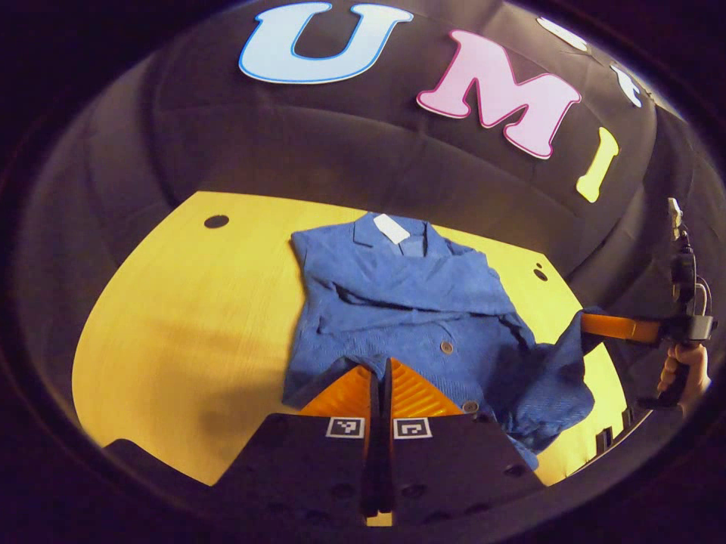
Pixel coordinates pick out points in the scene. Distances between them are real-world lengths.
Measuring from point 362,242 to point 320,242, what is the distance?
9.3 cm

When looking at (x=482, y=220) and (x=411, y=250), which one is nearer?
(x=411, y=250)

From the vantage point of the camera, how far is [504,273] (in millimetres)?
518

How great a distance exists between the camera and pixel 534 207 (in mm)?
537

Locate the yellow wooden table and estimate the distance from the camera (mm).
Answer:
[198, 318], 280 mm

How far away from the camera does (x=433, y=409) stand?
3.29 inches

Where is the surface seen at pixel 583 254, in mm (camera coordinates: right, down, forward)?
(905, -96, 686)

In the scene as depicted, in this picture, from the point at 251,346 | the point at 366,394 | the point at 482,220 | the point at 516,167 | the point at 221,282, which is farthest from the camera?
the point at 482,220

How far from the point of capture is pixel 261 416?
0.204 m

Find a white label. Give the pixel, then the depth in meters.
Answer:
[391,228], 0.541 meters

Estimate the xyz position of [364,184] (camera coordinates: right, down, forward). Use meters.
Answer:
(0.000, -0.223, 0.511)

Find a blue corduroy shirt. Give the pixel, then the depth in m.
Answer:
(410,302), 0.345 m

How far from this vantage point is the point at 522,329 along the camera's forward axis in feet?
1.106

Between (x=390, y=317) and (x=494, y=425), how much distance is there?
10.62 inches

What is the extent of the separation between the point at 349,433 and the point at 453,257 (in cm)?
43.6

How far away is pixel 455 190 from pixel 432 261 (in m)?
0.236

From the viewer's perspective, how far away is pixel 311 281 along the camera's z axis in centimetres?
34.9

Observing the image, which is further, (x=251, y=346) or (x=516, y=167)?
(x=516, y=167)

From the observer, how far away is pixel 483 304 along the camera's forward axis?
0.369 meters

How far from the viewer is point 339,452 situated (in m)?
0.055
